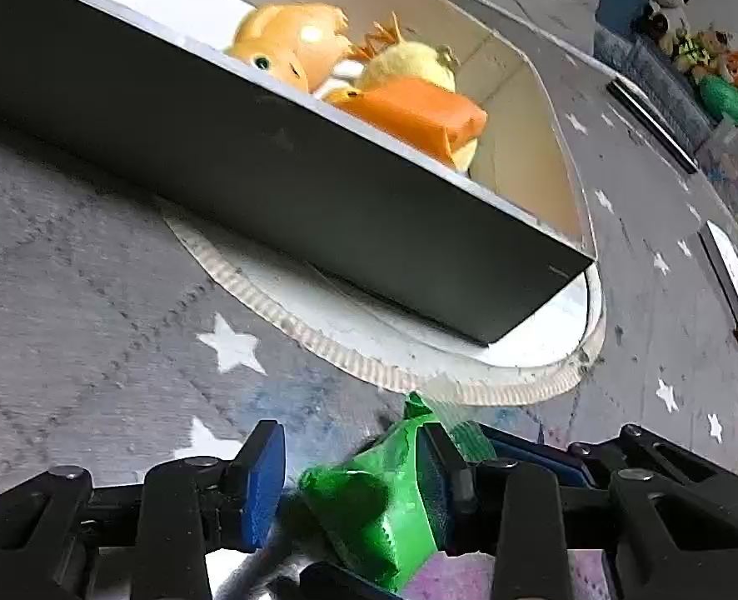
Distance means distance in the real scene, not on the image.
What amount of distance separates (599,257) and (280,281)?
0.259m

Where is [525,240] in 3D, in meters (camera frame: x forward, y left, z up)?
(0.237, -0.061, 0.023)

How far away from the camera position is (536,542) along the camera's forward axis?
7.8cm

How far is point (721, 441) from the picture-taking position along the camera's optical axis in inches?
14.49

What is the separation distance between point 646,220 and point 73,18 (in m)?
0.484

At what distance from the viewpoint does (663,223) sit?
0.533m

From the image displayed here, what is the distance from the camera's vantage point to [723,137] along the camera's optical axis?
74.08 inches

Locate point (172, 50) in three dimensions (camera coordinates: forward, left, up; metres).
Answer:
(0.176, 0.062, 0.078)

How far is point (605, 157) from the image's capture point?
547 millimetres

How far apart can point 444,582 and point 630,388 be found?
192mm

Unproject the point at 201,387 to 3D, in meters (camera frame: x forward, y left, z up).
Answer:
(0.194, 0.054, -0.028)

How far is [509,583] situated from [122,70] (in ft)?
0.614

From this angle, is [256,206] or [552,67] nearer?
[256,206]

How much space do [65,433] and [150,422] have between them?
0.027m

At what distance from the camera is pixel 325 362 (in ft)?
0.749

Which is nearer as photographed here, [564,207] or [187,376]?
[187,376]

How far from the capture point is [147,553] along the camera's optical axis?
72mm

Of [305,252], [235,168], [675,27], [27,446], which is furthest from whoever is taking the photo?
[675,27]

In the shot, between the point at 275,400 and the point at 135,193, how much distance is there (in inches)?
3.78

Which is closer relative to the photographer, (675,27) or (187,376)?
(187,376)

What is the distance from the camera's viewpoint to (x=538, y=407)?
0.280 m

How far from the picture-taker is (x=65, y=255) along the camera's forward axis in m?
0.192

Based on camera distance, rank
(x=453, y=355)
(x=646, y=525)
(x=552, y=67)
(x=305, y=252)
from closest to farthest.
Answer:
(x=646, y=525)
(x=305, y=252)
(x=453, y=355)
(x=552, y=67)
